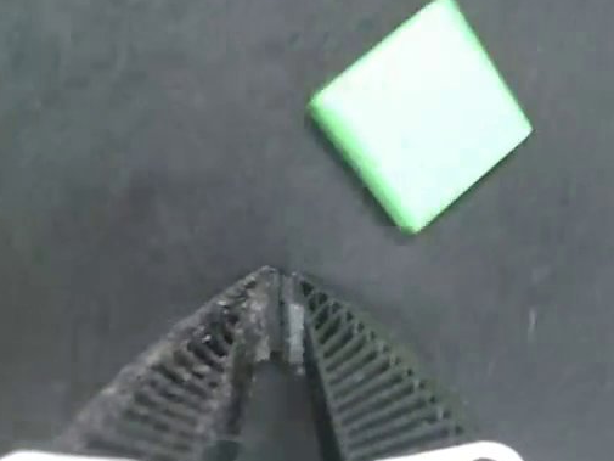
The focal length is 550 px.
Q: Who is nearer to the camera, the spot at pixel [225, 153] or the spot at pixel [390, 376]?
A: The spot at pixel [390, 376]
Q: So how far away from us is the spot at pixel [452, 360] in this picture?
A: 5.5 inches
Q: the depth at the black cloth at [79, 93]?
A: 4.4 inches
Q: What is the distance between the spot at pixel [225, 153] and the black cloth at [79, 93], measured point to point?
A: 1.2 inches
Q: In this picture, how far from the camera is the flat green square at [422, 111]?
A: 4.8 inches
